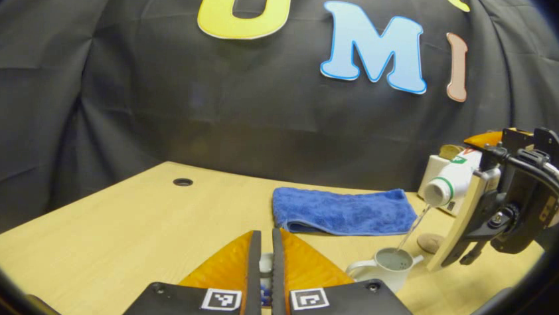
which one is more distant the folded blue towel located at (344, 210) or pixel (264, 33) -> Pixel (264, 33), by depth.
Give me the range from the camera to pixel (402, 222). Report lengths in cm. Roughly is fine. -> Approximately 44 cm.
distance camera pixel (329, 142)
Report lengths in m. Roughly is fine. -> That's 0.69 m.
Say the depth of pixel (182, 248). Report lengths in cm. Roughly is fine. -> It's about 30 cm away.
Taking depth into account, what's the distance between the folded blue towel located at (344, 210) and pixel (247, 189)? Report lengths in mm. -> About 297 mm apart.
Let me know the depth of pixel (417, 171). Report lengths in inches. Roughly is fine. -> Somewhere near 28 in.
